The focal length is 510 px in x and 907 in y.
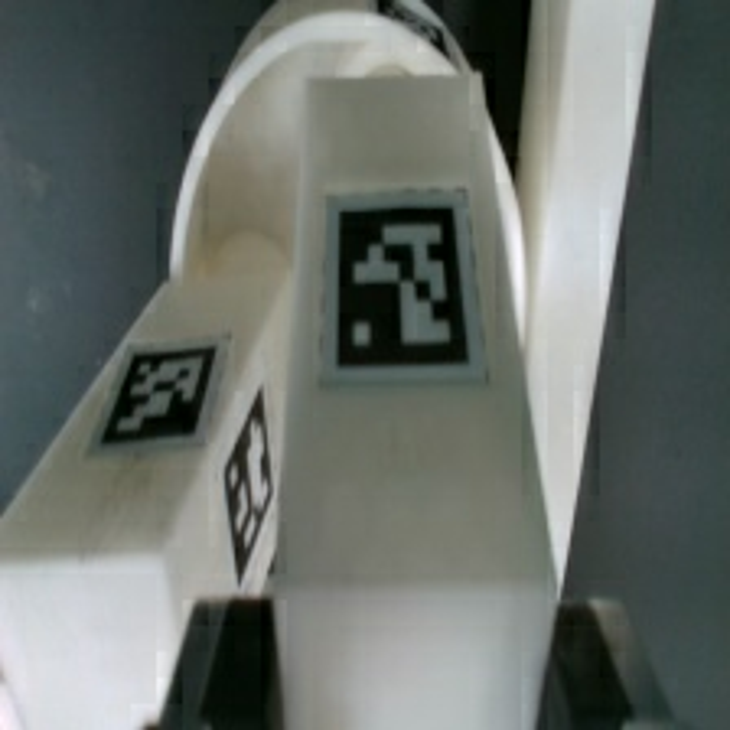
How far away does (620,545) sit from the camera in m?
0.216

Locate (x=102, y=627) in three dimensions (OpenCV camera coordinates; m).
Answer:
(-0.050, 0.028, 0.096)

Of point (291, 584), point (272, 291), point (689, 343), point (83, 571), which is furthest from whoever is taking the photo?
point (689, 343)

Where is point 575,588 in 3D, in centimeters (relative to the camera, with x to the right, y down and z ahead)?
(8.8, 5.5, 22.2)

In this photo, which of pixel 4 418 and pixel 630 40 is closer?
pixel 630 40

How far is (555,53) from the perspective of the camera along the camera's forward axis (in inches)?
5.12

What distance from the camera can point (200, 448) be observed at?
0.348 ft

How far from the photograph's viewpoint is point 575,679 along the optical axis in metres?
0.074

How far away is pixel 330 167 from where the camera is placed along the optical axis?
9.6cm

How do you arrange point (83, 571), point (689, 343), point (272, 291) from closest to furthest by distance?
point (83, 571) < point (272, 291) < point (689, 343)

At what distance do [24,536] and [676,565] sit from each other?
233 millimetres

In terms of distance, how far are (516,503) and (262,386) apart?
0.244ft

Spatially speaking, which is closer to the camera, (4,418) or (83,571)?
(83,571)

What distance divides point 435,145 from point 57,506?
8.2cm

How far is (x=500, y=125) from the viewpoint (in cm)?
16.3

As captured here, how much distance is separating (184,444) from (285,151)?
6.4 centimetres

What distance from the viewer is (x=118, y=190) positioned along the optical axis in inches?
6.57

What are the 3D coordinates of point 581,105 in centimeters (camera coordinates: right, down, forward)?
(5.4, -3.6, 13.1)

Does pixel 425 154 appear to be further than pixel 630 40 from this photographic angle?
No

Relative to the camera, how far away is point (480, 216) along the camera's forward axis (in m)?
0.091

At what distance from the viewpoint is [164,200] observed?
168mm

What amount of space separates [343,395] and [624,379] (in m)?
0.152

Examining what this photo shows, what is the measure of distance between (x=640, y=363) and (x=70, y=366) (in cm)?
20.7
